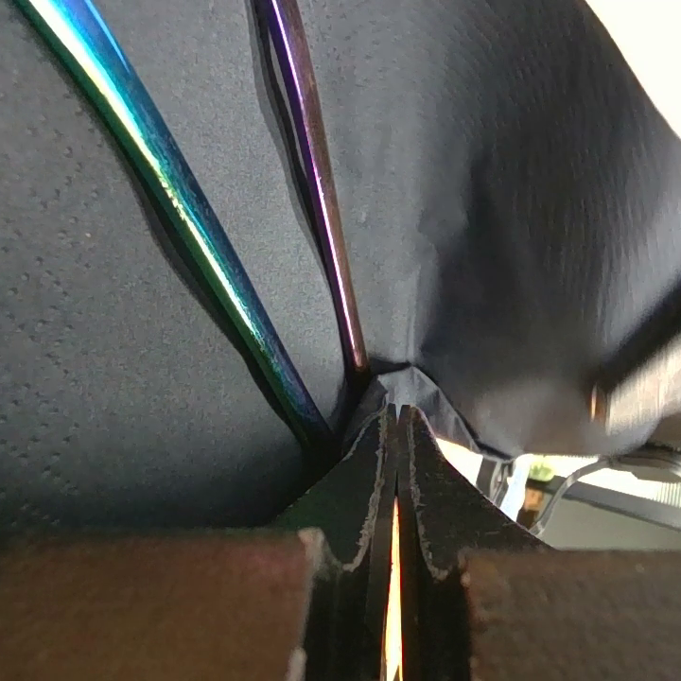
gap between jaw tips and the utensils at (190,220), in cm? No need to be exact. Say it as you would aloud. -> Nine centimetres.
